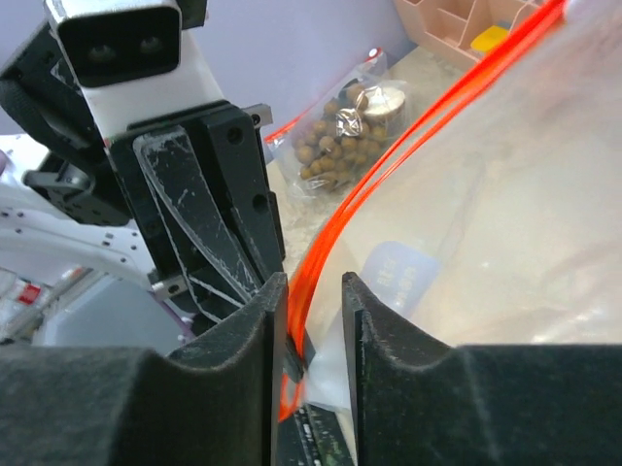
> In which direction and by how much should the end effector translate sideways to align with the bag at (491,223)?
19.8 centimeters right.
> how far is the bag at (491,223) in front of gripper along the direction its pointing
20.0 centimeters.
